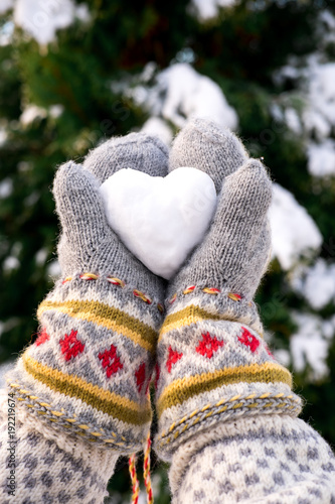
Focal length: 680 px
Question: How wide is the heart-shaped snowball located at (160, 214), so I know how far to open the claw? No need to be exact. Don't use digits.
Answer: nine centimetres

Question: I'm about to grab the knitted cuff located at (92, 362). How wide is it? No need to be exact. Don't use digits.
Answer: twelve centimetres

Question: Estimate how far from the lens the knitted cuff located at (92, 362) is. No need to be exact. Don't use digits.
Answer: forty-eight centimetres

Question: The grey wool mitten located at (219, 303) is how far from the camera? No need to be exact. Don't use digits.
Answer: fifty-one centimetres

